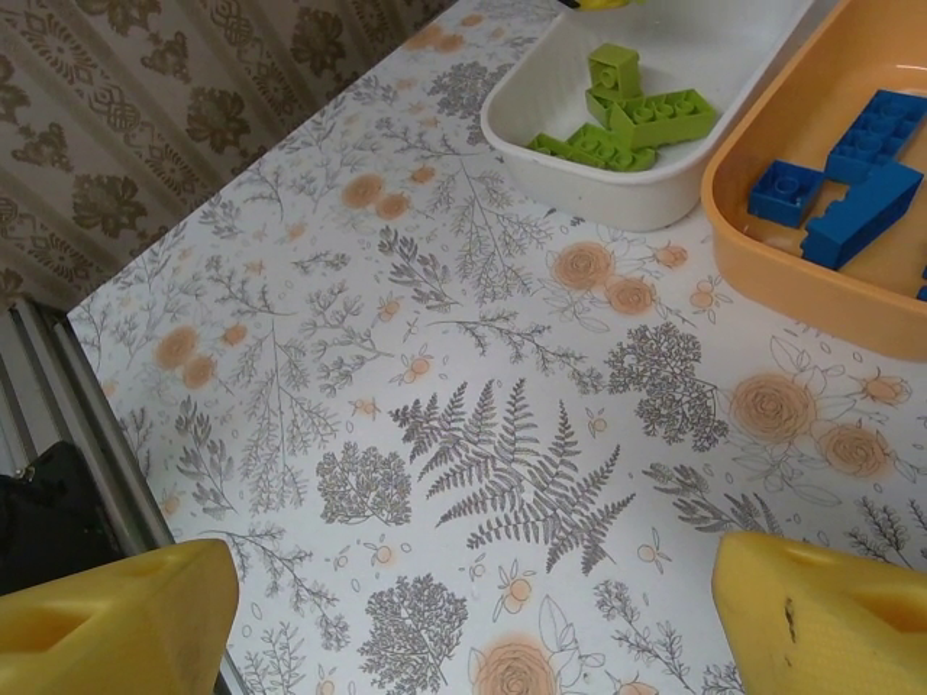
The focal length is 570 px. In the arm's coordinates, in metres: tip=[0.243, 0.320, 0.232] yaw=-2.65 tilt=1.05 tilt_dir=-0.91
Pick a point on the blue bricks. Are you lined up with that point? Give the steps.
Blue bricks: at (855, 193)
Going straight down, the gripper lands at: (600, 663)
Gap right in the picture ≈ 0.175 m
Gap up in the picture ≈ 0.219 m
Picture right, in the arm's axes = (cos(yaw), sin(yaw)) = (cos(-2.65), sin(-2.65)) = (-0.882, -0.472)
Picture up, in the arm's axes = (-sin(yaw), cos(yaw)) = (0.472, -0.882)
Move = gap right * picture right + gap up * picture up = 0.175 * (-0.882, -0.472) + 0.219 * (0.472, -0.882) = (-0.051, -0.276) m
Goal = tip + move = (0.243, 0.320) + (-0.051, -0.276) = (0.192, 0.044) m
Length of the move = sqrt((-0.051)^2 + (-0.276)^2) = 0.281 m
Lined up (within 0.02 m)? 0.281 >= 0.02, so no
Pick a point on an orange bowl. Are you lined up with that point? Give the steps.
Orange bowl: at (813, 306)
Going straight down, the gripper lands at: (600, 663)
Gap right in the picture ≈ 0.134 m
Gap up in the picture ≈ 0.153 m
Picture right, in the arm's axes = (cos(yaw), sin(yaw)) = (cos(-2.65), sin(-2.65)) = (-0.882, -0.472)
Picture up, in the arm's axes = (-sin(yaw), cos(yaw)) = (0.472, -0.882)
Move = gap right * picture right + gap up * picture up = 0.134 * (-0.882, -0.472) + 0.153 * (0.472, -0.882) = (-0.046, -0.198) m
Goal = tip + move = (0.243, 0.320) + (-0.046, -0.198) = (0.197, 0.122) m
Length of the move = sqrt((-0.046)^2 + (-0.198)^2) = 0.203 m
Lined up (within 0.02 m)? 0.203 >= 0.02, so no
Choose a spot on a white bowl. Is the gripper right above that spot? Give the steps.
White bowl: at (623, 187)
Going straight down, the gripper lands at: (600, 663)
Gap right in the picture ≈ 0.054 m
Gap up in the picture ≈ 0.242 m
Picture right, in the arm's axes = (cos(yaw), sin(yaw)) = (cos(-2.65), sin(-2.65)) = (-0.882, -0.472)
Picture up, in the arm's axes = (-sin(yaw), cos(yaw)) = (0.472, -0.882)
Move = gap right * picture right + gap up * picture up = 0.054 * (-0.882, -0.472) + 0.242 * (0.472, -0.882) = (0.067, -0.239) m
Goal = tip + move = (0.243, 0.320) + (0.067, -0.239) = (0.310, 0.081) m
Length of the move = sqrt(0.067^2 + (-0.239)^2) = 0.248 m
Lined up (within 0.02 m)? 0.248 >= 0.02, so no
